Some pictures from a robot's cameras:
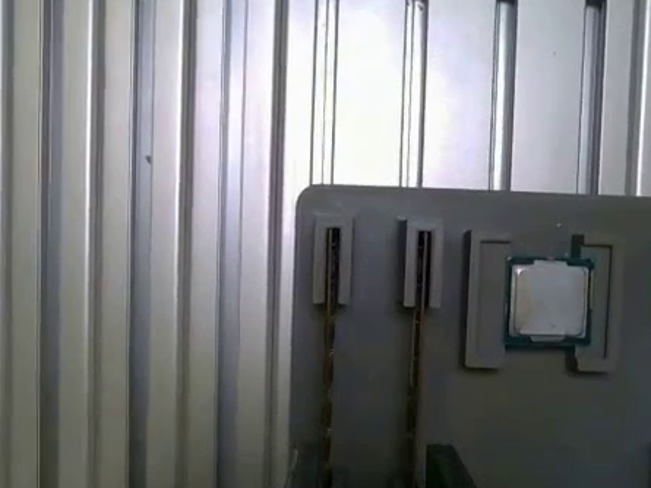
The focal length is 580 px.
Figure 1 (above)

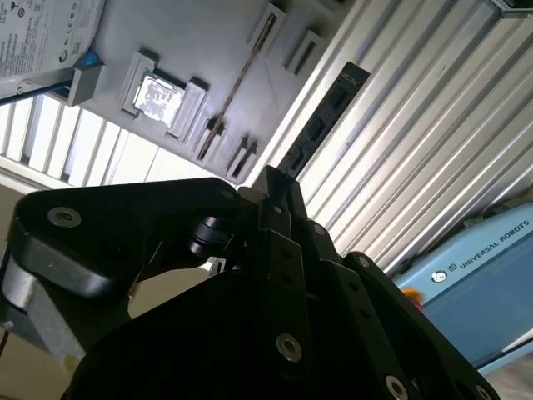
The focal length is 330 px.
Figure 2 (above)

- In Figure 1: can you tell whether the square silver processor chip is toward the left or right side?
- right
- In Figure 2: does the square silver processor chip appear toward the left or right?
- left
